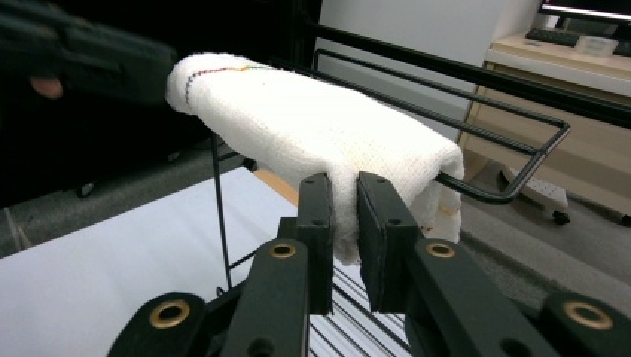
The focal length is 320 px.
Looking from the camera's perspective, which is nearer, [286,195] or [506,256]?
[286,195]

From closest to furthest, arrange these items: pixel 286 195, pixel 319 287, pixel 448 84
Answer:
pixel 319 287 → pixel 286 195 → pixel 448 84

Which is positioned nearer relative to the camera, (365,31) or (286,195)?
(286,195)

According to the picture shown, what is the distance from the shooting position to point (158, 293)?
36.8cm

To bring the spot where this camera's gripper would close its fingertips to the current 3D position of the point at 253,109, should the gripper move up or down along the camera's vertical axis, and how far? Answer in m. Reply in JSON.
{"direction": "up", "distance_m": 0.035}

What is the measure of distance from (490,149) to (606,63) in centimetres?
43.1

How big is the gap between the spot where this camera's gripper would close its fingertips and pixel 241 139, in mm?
56

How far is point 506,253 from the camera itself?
1312mm

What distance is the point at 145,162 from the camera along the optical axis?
5.036ft

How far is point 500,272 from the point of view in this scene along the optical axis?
1233mm

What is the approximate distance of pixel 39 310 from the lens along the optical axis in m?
0.339

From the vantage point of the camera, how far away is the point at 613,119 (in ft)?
2.381

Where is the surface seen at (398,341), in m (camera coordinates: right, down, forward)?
(0.088, 0.173, 0.340)

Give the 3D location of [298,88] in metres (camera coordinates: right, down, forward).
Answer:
(-0.006, -0.035, 0.126)

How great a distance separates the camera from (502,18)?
1.082 meters

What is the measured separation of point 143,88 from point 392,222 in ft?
0.459

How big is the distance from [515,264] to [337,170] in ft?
4.778

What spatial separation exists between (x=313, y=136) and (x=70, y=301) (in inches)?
15.47

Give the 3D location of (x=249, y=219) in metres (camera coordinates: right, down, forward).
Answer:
(-0.096, 0.061, 0.477)

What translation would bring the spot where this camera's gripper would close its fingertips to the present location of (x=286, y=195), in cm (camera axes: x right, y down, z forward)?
(-5.7, 2.3, 43.5)

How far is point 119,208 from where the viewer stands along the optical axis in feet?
4.520

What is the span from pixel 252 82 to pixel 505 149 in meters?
1.339

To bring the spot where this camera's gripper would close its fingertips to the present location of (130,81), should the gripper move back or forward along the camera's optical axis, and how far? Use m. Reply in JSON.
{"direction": "forward", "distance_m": 0.039}

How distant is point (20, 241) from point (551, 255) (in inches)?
81.75

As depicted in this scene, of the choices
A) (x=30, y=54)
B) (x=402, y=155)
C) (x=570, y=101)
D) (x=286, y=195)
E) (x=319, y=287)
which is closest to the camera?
(x=319, y=287)

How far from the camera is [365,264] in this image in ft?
0.283
